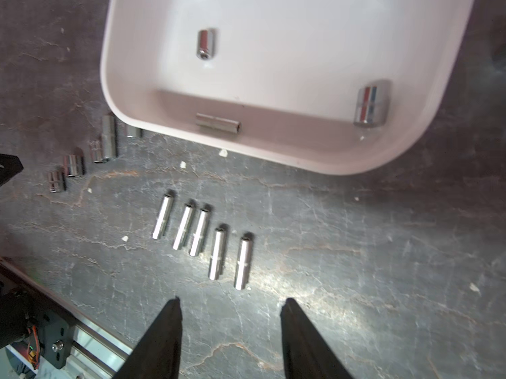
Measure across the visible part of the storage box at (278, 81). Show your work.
True size ≈ 24.1 cm
Edge pixels: (101, 81), (448, 81)
Size in pixels = 448 - 101 = 347 px
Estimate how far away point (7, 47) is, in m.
0.357
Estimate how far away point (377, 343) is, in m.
0.187
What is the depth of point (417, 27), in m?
0.163
